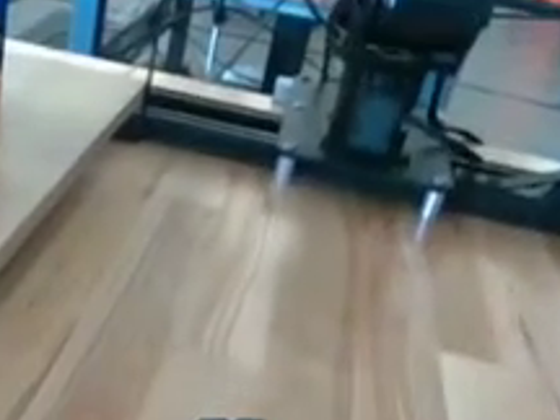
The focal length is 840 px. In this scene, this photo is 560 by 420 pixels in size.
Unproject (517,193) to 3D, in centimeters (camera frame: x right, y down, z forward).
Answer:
(16.4, -1.0, 62.5)

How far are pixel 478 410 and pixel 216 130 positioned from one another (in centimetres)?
30.8

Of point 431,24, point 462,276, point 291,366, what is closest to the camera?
point 291,366

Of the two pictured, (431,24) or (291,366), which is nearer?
(291,366)

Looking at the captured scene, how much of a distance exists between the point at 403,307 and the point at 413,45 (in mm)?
200

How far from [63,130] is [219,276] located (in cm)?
12.7

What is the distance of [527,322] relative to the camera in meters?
0.494

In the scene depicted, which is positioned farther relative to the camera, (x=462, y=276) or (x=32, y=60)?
(x=32, y=60)

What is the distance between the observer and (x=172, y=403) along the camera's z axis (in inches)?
13.77

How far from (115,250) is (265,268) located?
86 mm

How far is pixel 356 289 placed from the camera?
0.484 metres

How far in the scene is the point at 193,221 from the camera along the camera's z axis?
52.1 cm

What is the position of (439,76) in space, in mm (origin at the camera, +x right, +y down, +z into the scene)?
(107, -90, 613)

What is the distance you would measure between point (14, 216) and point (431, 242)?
294 mm

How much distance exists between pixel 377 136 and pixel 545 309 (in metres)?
0.178

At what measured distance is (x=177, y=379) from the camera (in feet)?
1.197

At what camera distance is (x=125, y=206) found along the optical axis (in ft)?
1.706

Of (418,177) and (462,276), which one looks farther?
(418,177)

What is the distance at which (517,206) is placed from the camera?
2.056ft

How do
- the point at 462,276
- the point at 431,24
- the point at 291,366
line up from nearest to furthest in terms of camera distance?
the point at 291,366, the point at 462,276, the point at 431,24

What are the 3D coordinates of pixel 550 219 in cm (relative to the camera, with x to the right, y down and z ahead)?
(18.9, 0.9, 62.8)

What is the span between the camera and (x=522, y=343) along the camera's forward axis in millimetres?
470

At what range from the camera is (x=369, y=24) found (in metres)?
0.588
